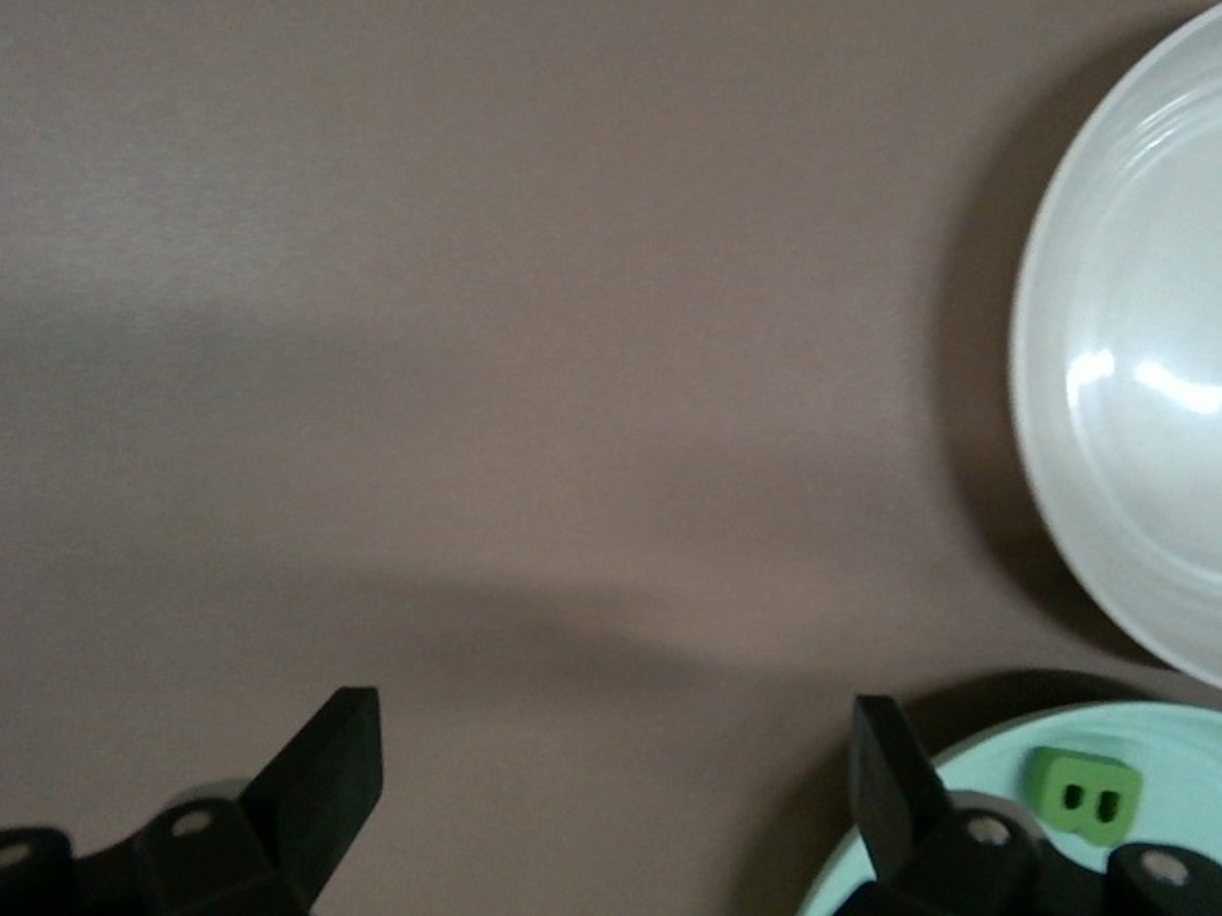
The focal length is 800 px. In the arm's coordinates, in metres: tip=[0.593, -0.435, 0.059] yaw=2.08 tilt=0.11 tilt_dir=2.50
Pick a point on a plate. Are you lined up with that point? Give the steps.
Plate: pixel (1169, 290)
Going straight down, the gripper lands at: (609, 635)
Offset right in the picture ≈ 0.172 m
Offset up in the picture ≈ 0.096 m
Picture right, in the arm's axes = (cos(yaw), sin(yaw)) = (cos(2.08), sin(2.08)) = (-0.487, 0.873)
Picture up, in the arm's axes = (-sin(yaw), cos(yaw)) = (-0.873, -0.487)
Move = offset right × picture right + offset up × picture up = 0.172 × (-0.487, 0.873) + 0.096 × (-0.873, -0.487) = (-0.168, 0.103) m
New position = tip + move = (0.593, -0.435) + (-0.168, 0.103) = (0.425, -0.332) m
Distance to move = √((-0.168)² + 0.103²) = 0.197 m
Lined up (within 0.02 m)? 0.197 ≥ 0.02, so no
